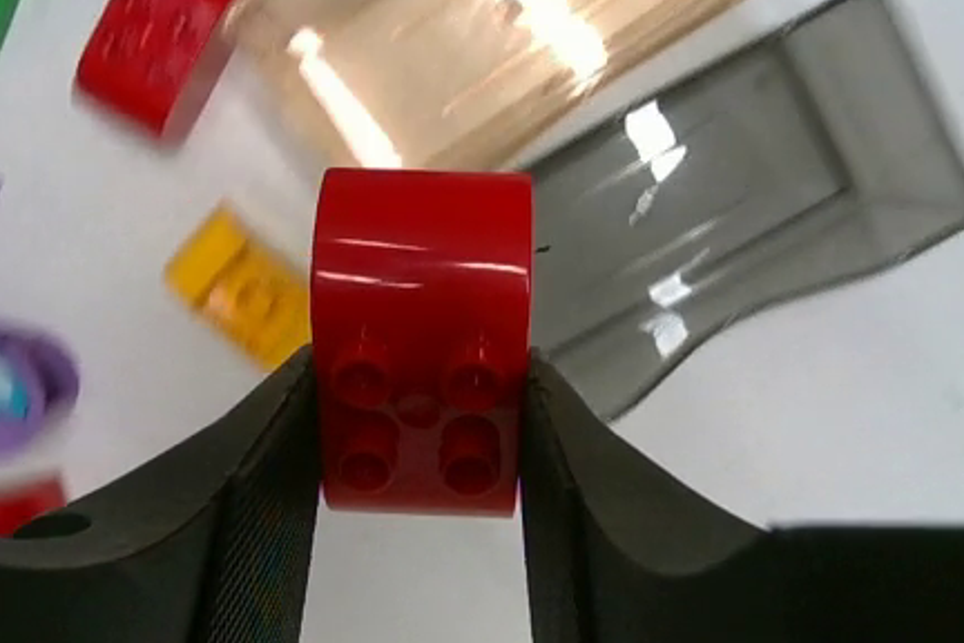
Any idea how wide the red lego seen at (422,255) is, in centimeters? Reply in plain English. Maybe 3.1 cm.
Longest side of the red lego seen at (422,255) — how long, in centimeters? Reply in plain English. I'd guess 5.3 cm.
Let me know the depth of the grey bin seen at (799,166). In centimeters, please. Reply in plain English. About 31.8 cm from the camera.
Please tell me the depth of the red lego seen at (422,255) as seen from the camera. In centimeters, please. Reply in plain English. Estimated at 12.3 cm.
